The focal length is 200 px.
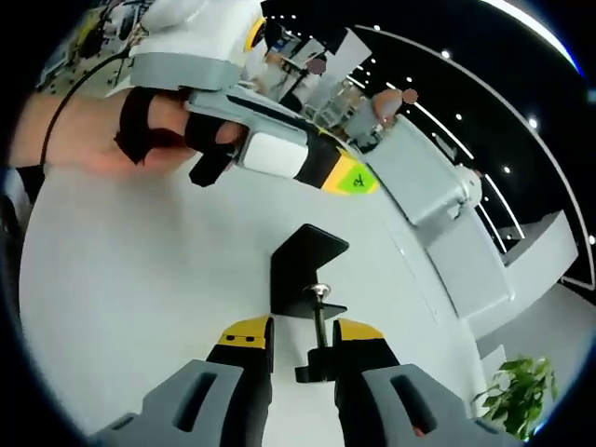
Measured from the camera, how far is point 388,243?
1.295 feet

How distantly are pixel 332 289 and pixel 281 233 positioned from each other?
0.079 metres

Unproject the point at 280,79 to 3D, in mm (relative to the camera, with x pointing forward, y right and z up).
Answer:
(1487, -249, 1373)

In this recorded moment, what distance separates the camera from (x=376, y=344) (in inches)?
2.88

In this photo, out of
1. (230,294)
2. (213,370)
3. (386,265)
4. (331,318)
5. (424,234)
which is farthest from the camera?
(424,234)

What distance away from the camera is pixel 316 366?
0.089 m

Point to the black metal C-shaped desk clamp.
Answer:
(310, 279)

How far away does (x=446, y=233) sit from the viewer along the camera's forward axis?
1.893 feet

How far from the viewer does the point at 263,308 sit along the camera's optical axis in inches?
5.28

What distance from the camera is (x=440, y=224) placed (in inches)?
24.86

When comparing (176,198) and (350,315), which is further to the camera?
(350,315)

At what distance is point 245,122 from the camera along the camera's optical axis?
0.081 meters

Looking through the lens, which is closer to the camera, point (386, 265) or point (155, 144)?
point (155, 144)

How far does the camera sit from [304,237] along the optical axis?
144mm

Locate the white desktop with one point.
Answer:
(140, 307)

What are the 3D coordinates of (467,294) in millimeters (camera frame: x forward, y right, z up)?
(495, 573, -253)

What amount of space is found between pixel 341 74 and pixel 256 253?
4754mm

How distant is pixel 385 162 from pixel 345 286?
689 millimetres

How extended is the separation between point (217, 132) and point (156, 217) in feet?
0.280
